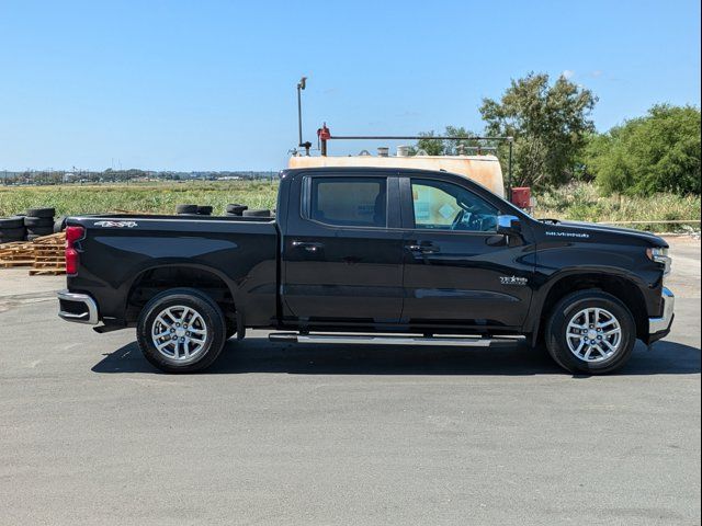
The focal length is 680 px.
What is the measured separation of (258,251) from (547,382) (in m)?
2.95

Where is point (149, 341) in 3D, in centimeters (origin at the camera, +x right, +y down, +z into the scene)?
(-190, 74, 641)

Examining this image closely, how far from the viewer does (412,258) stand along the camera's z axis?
6.40m

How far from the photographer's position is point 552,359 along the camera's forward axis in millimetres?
7160

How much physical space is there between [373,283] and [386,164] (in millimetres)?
7576

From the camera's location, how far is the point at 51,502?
3.86m

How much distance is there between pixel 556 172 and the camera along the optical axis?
3147 cm

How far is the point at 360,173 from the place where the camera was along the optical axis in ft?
21.8

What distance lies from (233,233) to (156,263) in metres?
0.79

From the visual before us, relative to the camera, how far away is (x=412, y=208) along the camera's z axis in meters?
6.52

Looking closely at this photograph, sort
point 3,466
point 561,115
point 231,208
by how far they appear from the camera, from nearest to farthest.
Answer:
point 3,466 → point 231,208 → point 561,115

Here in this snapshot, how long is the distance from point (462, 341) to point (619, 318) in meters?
1.49

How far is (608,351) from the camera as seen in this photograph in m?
6.41

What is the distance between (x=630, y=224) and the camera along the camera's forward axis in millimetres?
21766

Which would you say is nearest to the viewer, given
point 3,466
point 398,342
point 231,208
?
point 3,466

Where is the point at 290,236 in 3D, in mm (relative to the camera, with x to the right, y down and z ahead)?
(-581, -256, 6484)

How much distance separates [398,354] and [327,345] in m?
0.90

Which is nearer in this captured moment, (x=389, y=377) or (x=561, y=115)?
(x=389, y=377)

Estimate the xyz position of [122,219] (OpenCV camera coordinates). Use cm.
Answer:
(-223, -42, 662)

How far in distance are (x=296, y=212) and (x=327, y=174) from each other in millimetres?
485

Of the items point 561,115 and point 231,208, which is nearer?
point 231,208

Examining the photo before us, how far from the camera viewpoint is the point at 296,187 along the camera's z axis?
664 cm

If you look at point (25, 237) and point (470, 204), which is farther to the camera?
point (25, 237)
